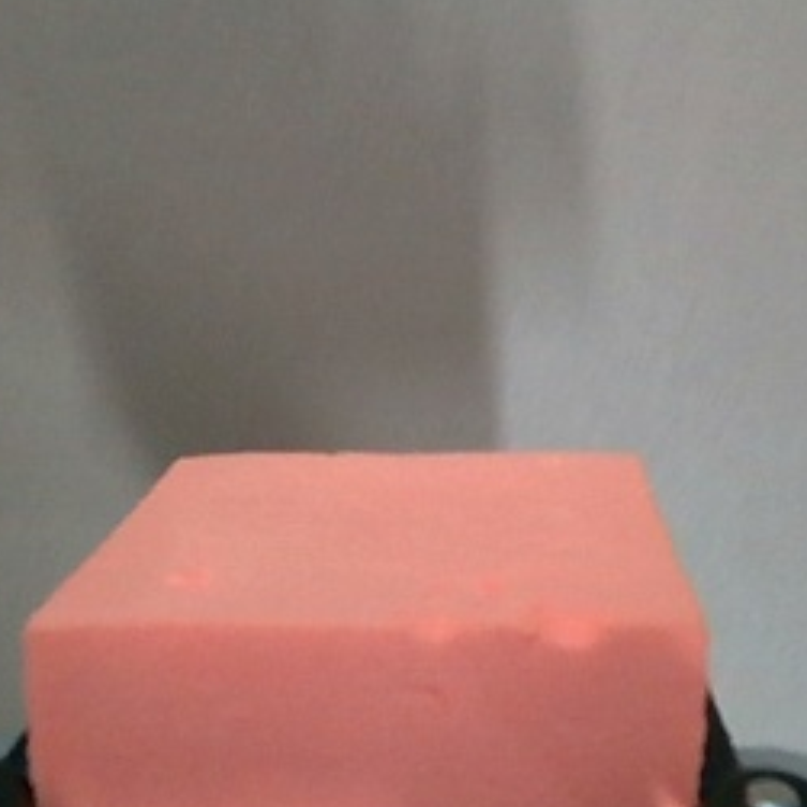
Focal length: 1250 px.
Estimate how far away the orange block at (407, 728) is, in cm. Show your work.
Physical span ≈ 6.1 cm
Endpoints: (30, 728), (702, 728)
Span in the image = 702 − 30 = 672 px
Depth = focal length × physical span ÷ span in the image = 1250 × 6.1 ÷ 672 = 11.3 cm
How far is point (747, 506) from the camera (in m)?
0.242
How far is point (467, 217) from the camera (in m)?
0.230
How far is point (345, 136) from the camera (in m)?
0.227
